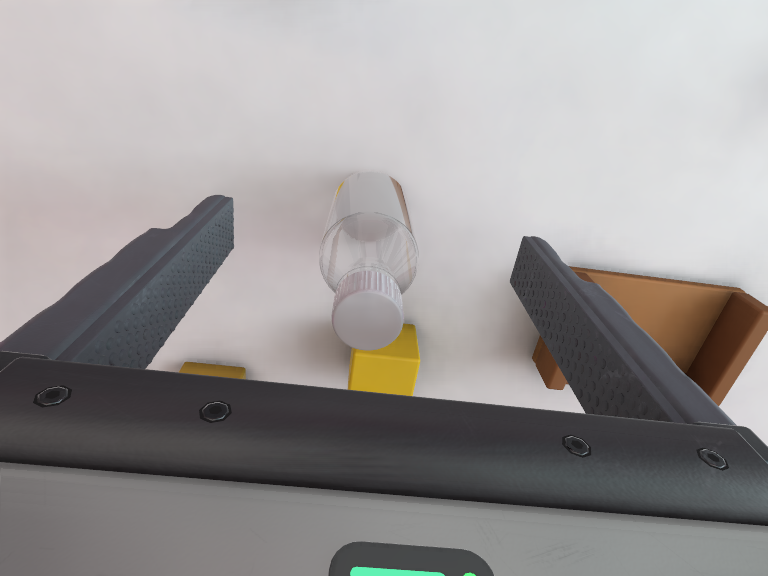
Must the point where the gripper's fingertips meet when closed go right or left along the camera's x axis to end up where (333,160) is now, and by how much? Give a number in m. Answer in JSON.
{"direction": "left", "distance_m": 0.027}

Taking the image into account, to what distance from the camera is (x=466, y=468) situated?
68 mm

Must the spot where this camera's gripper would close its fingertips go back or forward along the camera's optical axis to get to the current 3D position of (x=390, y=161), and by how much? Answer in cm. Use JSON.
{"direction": "forward", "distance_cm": 5.7}

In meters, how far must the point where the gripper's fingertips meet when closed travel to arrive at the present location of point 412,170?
0.079

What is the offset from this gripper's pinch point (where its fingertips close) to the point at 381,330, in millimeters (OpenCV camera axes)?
(2, 36, -43)

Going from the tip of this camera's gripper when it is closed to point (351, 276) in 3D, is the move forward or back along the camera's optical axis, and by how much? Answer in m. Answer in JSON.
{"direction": "back", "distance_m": 0.038}

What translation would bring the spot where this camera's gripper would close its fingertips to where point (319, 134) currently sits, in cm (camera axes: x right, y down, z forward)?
(-3.4, -6.5, 4.9)

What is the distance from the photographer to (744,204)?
28.0 cm

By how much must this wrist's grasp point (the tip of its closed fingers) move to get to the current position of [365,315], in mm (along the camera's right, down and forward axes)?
(-4, 31, -47)

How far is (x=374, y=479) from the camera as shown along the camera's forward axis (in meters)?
0.064

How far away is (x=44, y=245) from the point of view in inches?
11.20

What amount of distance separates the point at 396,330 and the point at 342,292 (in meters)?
0.024

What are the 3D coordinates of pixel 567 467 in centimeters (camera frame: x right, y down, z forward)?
(2.9, 2.8, 7.1)

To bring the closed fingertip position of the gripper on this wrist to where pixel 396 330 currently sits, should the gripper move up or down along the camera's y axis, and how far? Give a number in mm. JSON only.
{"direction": "down", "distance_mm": 36}

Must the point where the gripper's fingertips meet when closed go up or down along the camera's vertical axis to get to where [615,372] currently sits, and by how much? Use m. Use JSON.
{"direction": "down", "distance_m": 0.045}

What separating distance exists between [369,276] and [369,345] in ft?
0.083

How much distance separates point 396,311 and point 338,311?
2.0 cm

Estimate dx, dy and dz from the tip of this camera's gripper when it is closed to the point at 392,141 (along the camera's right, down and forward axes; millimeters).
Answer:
(7, -62, 51)

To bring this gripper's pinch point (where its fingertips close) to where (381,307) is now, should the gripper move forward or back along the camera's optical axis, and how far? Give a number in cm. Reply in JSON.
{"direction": "back", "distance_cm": 4.8}

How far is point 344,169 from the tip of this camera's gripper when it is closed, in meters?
0.078
